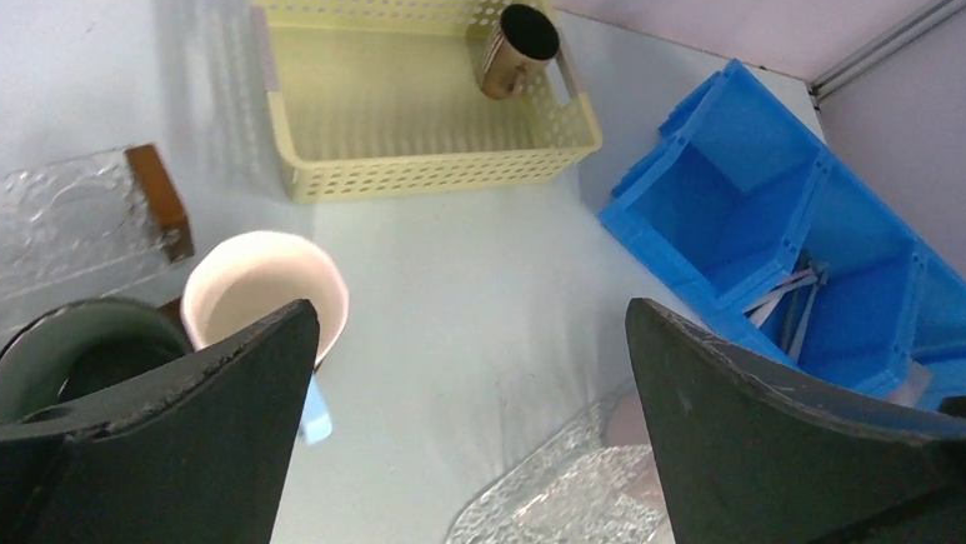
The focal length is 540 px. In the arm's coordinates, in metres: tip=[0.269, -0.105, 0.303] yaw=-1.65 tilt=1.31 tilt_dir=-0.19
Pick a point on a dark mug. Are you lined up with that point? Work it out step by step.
Dark mug: at (99, 340)
Going straight down, the gripper lands at: (328, 421)
Gap right in the picture ≈ -0.145 m
Gap up in the picture ≈ 0.034 m
Picture right, in the arm's axes = (cos(yaw), sin(yaw)) = (cos(-1.65), sin(-1.65)) = (-0.079, -0.997)
Picture up, in the arm's axes = (-sin(yaw), cos(yaw)) = (0.997, -0.079)
Move = gap right * picture right + gap up * picture up = -0.145 * (-0.079, -0.997) + 0.034 * (0.997, -0.079) = (0.045, 0.142) m
New position = tip + move = (0.269, -0.105) + (0.045, 0.142) = (0.314, 0.037) m
Distance to move = sqrt(0.045^2 + 0.142^2) = 0.149 m
Lined up (within 0.02 m)? 0.149 >= 0.02, so no
